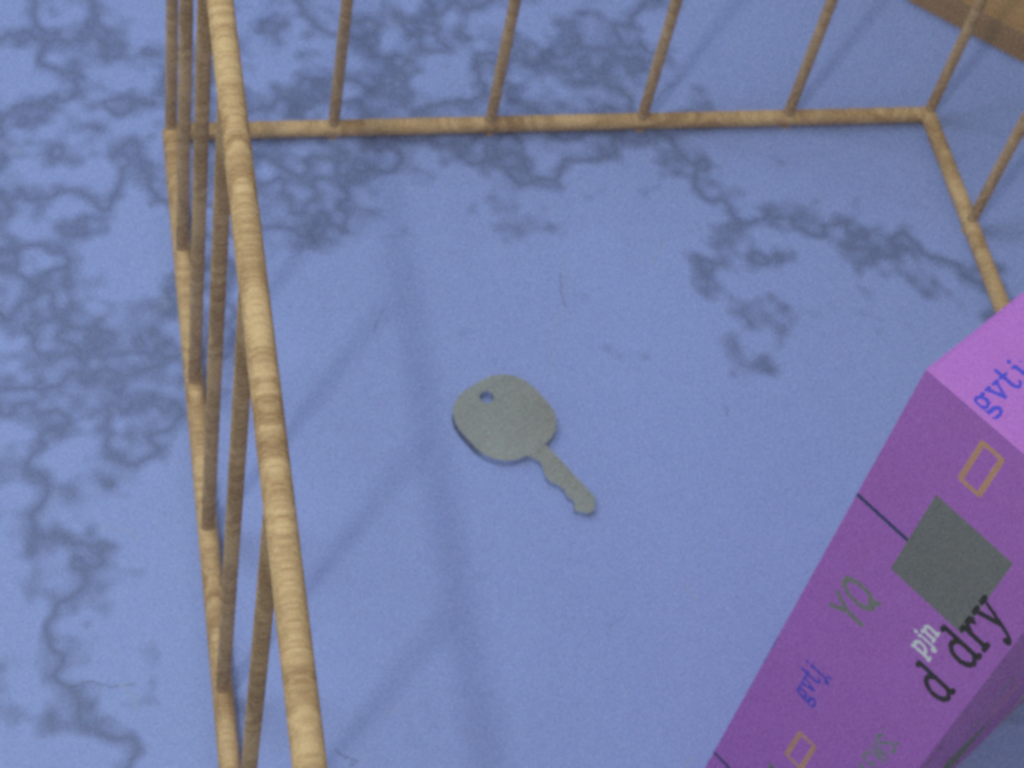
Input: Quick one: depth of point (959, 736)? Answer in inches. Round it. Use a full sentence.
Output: Seen from the camera, point (959, 736) lies at a depth of 16 inches.
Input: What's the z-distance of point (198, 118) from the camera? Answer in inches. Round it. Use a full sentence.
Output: The distance between the camera and point (198, 118) comes out to 17 inches.
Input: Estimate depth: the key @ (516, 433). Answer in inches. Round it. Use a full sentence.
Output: The camera sees the key @ (516, 433) at a depth of 21 inches.
